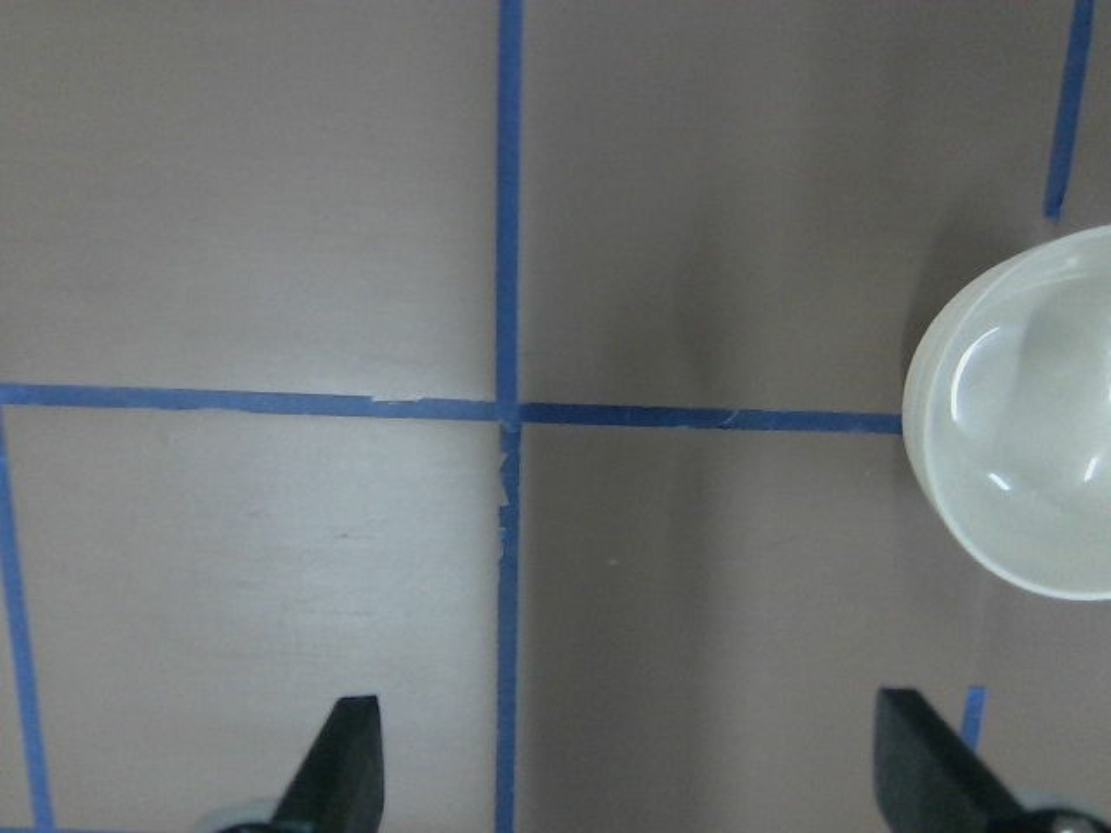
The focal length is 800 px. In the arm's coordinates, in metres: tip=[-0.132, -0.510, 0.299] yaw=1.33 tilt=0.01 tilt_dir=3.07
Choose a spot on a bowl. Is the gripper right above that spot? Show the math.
Bowl: at (1009, 380)
Going straight down, the gripper lands at: (587, 468)
Gap right in the picture ~ 0.230 m
Gap up in the picture ~ 0.046 m
Picture right, in the arm's axes = (cos(yaw), sin(yaw)) = (cos(1.33), sin(1.33)) = (0.238, 0.971)
Picture up, in the arm's axes = (-sin(yaw), cos(yaw)) = (-0.971, 0.238)
Move = gap right * picture right + gap up * picture up = 0.230 * (0.238, 0.971) + 0.046 * (-0.971, 0.238) = (0.010, 0.234) m
Target = tip + move = (-0.132, -0.510) + (0.010, 0.234) = (-0.122, -0.276) m
Distance to move = sqrt(0.010**2 + 0.234**2) = 0.234 m
Lined up (within 0.02 m)? 0.234 >= 0.02, so no
